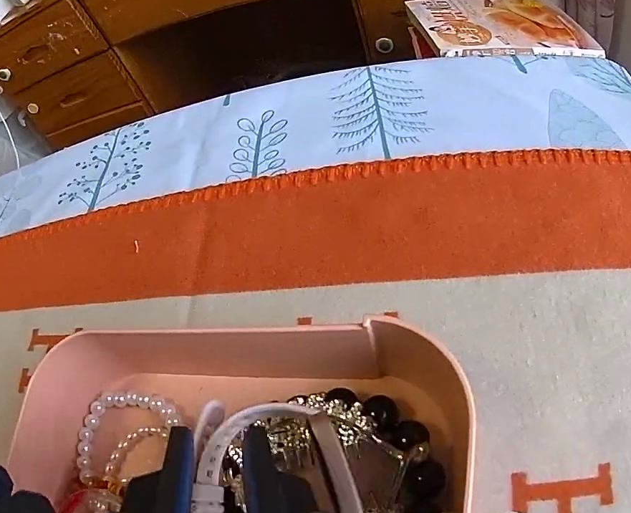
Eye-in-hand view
**Determine the distance from pixel (425, 127) to the white watch strap at (214, 463).**
Best guess: 9 inches.

**Give me the difference in range between the magazine at (500, 21) and the white watch strap at (214, 463), the first being farther.**
Looks like 14 inches.

**How far is pixel (50, 333) from me, looking through this camera?**
It's about 9 inches away.

**Tell me which of pixel (425, 127) and pixel (26, 18) is more distant from the lens.**
Pixel (26, 18) is the more distant one.

**Which is the more faraway one, pixel (319, 438) or pixel (303, 276)?**
I'd go with pixel (303, 276).

**How far does pixel (142, 94) lie from the point of view of this shot?**
Somewhere near 36 inches.

**What is the direct line distance between pixel (348, 294) and the magazine at (500, 21)?**
Just about 20 inches.

**Can you tell how far pixel (348, 294) is from the camera?**
I'd say 8 inches.

